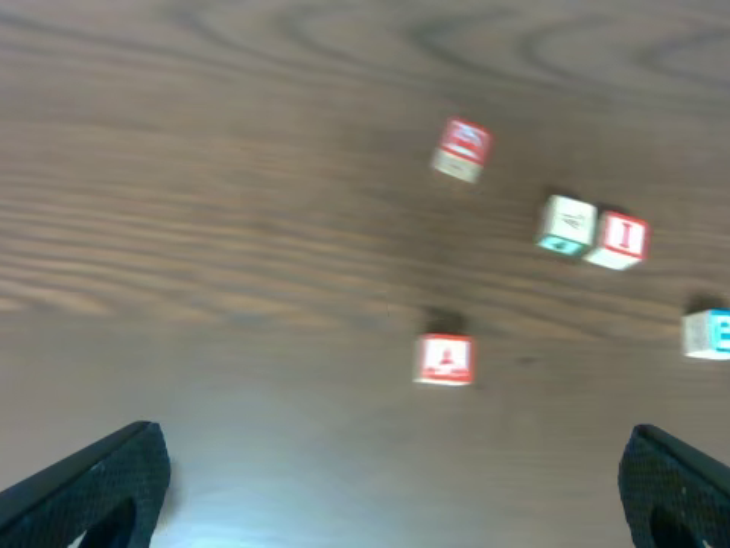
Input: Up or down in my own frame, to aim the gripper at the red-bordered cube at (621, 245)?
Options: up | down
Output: down
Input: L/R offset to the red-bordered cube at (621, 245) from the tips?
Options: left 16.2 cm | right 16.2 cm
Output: right 16.2 cm
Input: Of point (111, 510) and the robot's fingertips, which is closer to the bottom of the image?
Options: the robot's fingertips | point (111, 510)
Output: point (111, 510)
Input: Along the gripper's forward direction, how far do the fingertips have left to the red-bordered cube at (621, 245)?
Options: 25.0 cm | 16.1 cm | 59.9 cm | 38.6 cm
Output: 25.0 cm
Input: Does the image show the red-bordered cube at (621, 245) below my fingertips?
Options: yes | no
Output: no
